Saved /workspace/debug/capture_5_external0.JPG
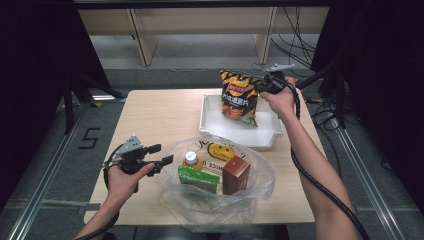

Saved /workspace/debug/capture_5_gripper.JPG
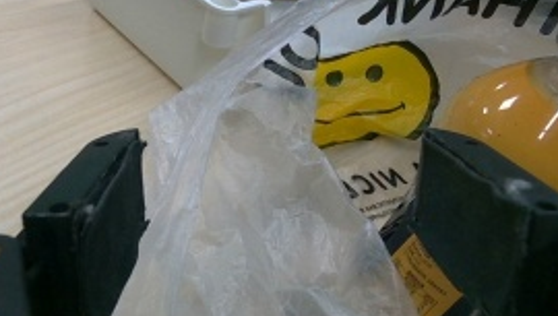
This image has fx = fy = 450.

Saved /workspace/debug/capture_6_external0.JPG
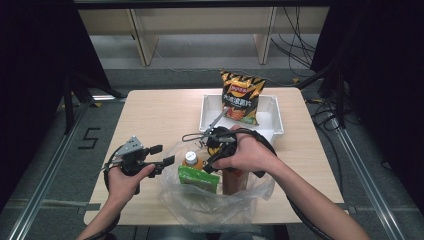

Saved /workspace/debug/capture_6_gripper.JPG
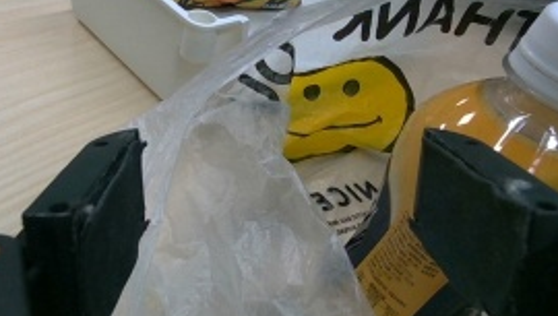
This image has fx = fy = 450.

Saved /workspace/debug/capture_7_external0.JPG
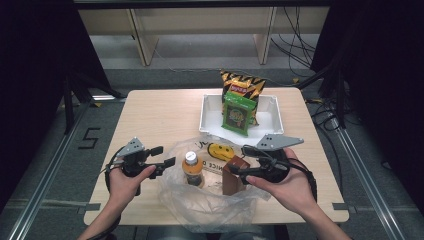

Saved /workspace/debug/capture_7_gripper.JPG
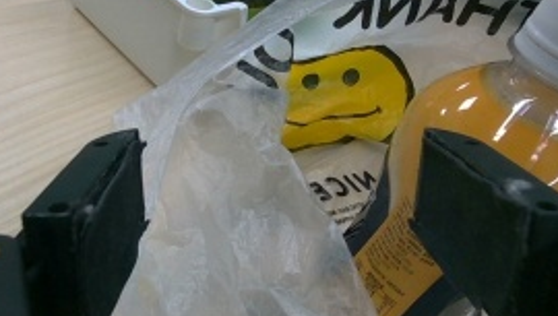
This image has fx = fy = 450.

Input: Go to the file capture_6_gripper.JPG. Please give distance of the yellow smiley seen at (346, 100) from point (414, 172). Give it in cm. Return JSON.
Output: {"result_cm": 17.9}
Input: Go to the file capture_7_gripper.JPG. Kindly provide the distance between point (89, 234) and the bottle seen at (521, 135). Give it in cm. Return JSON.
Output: {"result_cm": 10.5}
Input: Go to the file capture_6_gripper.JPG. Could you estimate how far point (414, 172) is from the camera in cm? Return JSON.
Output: {"result_cm": 12.8}
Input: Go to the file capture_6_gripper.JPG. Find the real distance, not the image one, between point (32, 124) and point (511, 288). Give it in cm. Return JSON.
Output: {"result_cm": 26.7}
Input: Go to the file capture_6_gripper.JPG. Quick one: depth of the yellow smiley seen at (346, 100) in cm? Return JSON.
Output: {"result_cm": 30.2}
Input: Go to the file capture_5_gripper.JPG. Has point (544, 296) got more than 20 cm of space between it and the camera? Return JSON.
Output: {"result": false}
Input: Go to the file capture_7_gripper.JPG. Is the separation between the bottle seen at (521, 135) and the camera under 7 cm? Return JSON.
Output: {"result": false}
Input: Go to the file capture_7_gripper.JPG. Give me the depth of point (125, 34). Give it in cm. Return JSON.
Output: {"result_cm": 29.6}
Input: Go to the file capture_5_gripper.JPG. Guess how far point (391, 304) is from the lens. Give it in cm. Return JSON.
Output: {"result_cm": 16.7}
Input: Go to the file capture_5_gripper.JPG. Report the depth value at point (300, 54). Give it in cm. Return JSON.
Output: {"result_cm": 22.6}
